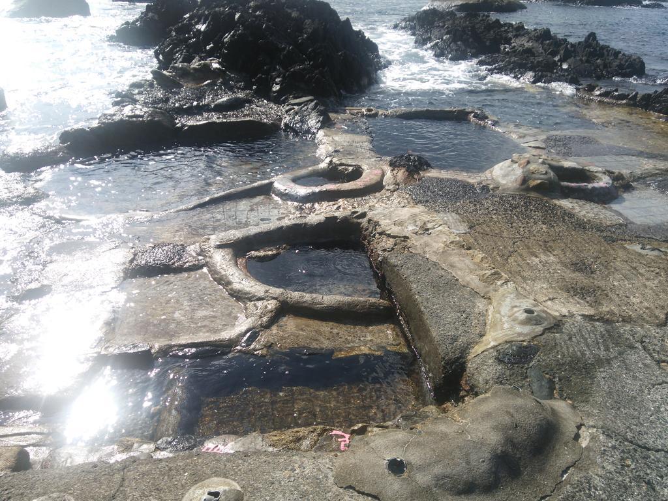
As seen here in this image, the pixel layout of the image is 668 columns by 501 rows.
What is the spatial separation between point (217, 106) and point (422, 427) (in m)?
10.0

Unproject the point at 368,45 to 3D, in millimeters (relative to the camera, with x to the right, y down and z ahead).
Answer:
(1200, -7167, 18062)

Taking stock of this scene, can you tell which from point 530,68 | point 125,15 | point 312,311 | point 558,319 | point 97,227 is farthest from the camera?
point 125,15

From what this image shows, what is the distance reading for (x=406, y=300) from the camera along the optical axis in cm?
470

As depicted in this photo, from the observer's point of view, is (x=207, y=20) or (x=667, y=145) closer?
(x=667, y=145)

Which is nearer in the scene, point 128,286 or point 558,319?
point 558,319

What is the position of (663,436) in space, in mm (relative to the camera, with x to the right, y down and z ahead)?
(1876, 1056, 2932)

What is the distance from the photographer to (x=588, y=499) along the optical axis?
260 cm

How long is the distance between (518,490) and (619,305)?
2271 millimetres

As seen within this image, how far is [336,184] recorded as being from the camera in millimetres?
7434

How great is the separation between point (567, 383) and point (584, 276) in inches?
64.9

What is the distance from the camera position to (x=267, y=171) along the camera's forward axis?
8.79m

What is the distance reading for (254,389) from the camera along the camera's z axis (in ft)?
13.7

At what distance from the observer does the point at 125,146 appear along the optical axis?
998 cm

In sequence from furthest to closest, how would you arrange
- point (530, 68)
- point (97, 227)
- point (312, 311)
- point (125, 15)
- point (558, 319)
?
point (125, 15) > point (530, 68) > point (97, 227) > point (312, 311) > point (558, 319)

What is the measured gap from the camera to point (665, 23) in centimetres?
2827

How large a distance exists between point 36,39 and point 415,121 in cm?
2049

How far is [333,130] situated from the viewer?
1020cm

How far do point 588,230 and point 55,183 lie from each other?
8002mm

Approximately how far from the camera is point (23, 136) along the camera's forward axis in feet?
35.5

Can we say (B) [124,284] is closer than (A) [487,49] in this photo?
Yes

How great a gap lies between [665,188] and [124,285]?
6.92 m

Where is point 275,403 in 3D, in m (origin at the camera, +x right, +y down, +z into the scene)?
(-0.46, 1.20, 4.06)
